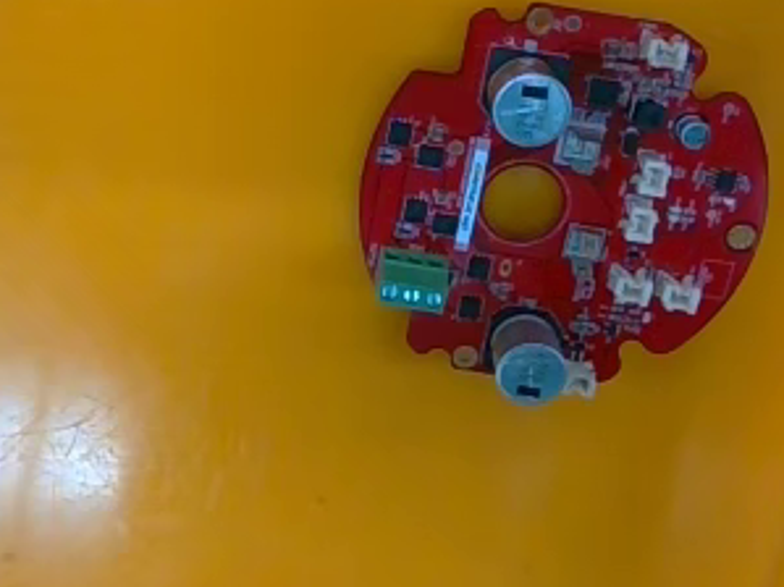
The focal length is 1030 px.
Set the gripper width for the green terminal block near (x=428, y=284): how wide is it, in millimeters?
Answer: 16 millimeters
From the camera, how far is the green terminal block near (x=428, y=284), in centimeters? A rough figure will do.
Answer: Somewhere near 23 centimeters.
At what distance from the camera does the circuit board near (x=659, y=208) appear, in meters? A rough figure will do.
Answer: Maybe 0.23 meters.
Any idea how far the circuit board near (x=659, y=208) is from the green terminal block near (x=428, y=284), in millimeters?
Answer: 55 millimeters
